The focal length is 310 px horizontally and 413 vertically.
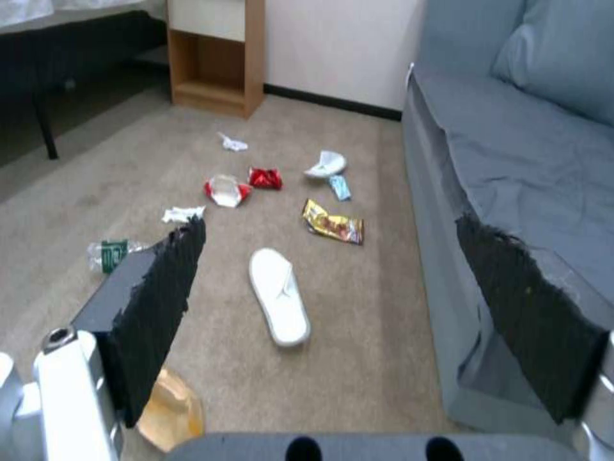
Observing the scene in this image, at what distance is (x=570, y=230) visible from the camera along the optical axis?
495 mm

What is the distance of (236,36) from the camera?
142.0 cm

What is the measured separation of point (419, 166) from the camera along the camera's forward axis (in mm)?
1020

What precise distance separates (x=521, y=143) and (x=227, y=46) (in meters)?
1.49

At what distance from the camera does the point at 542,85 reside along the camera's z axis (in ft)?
3.88

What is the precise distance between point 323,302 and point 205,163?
68.8 cm

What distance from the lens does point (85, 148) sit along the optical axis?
1.17 m

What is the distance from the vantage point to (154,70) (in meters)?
1.94

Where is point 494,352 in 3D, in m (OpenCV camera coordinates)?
(0.252, 0.125, 0.418)

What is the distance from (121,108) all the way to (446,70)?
59.38 inches

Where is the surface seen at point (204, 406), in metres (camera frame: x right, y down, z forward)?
(-0.188, 0.240, 0.559)

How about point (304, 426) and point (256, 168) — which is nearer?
point (304, 426)

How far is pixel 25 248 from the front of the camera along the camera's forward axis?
77.1 cm

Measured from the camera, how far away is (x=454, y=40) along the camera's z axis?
1434 millimetres

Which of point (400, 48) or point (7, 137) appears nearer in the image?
point (7, 137)

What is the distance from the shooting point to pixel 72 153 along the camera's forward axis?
112.4 cm

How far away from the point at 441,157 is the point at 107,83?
177.8 centimetres

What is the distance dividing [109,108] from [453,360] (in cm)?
161.5

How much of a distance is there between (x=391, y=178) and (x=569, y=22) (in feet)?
2.40

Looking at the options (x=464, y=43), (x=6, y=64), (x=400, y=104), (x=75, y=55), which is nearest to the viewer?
(x=6, y=64)

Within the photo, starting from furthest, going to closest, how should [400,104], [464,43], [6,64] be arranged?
[400,104], [464,43], [6,64]

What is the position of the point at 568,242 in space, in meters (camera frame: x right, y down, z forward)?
(0.393, 0.015, 0.466)
